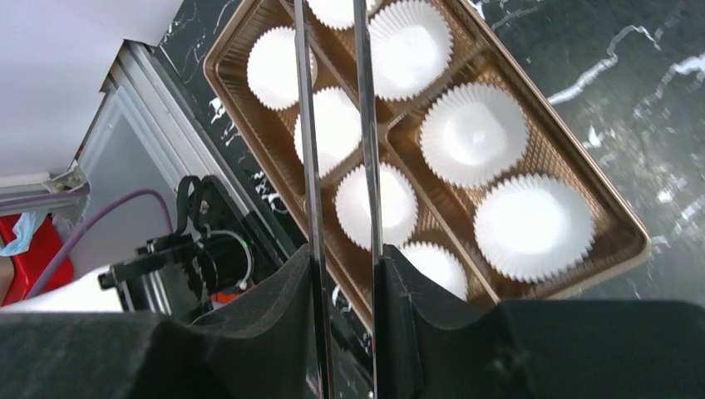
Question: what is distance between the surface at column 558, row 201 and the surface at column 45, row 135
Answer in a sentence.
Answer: The distance of the surface at column 558, row 201 from the surface at column 45, row 135 is about 63.8 centimeters.

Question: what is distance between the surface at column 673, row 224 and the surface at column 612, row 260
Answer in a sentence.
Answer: The distance of the surface at column 673, row 224 from the surface at column 612, row 260 is about 6.4 centimeters.

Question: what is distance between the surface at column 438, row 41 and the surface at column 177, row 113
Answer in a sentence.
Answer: The distance of the surface at column 438, row 41 from the surface at column 177, row 113 is about 33.9 centimeters.

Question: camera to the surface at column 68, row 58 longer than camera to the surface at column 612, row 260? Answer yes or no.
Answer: Yes

